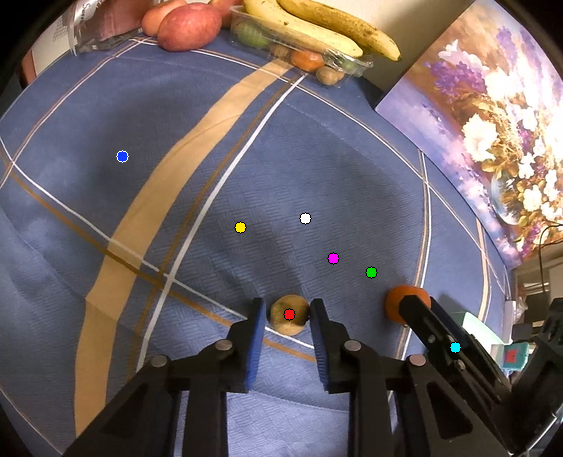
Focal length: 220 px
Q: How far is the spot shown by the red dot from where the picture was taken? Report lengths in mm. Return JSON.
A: {"estimate_mm": 117}
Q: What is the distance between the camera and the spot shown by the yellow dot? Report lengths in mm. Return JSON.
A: {"estimate_mm": 132}
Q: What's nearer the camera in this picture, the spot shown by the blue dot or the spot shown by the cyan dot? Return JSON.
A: {"estimate": "spot shown by the cyan dot"}
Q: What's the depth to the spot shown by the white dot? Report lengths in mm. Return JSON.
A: {"estimate_mm": 150}
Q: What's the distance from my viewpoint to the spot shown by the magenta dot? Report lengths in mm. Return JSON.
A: {"estimate_mm": 151}
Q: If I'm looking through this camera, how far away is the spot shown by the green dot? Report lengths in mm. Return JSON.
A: {"estimate_mm": 162}
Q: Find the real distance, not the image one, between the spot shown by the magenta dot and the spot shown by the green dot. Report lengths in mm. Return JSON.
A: {"estimate_mm": 38}
